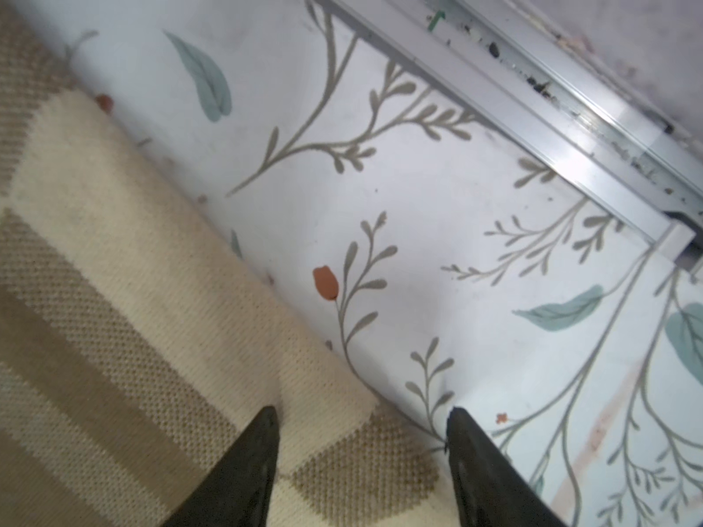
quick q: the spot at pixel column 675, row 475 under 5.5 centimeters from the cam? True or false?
false

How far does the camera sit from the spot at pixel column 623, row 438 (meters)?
About 0.102 meters.

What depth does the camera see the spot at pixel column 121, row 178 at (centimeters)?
It's 9.0 centimeters away.

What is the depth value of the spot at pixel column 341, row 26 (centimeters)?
I'd estimate 8.3 centimeters.

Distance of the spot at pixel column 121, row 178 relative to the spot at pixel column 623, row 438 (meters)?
Estimated: 0.184 meters.

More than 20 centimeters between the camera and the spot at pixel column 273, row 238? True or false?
false

